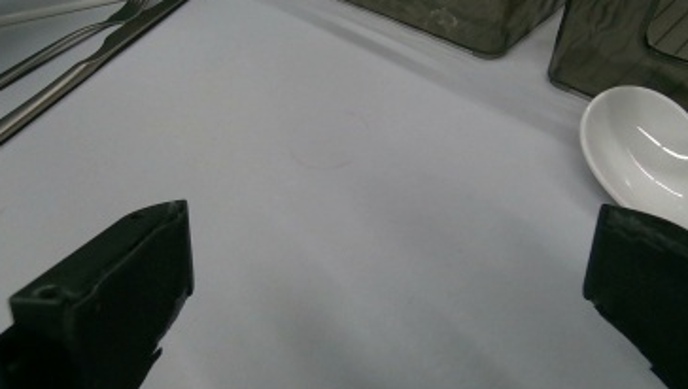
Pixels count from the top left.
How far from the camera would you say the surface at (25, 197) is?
20.4 centimetres

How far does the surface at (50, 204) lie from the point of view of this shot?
19.8 centimetres

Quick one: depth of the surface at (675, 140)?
14.9 centimetres

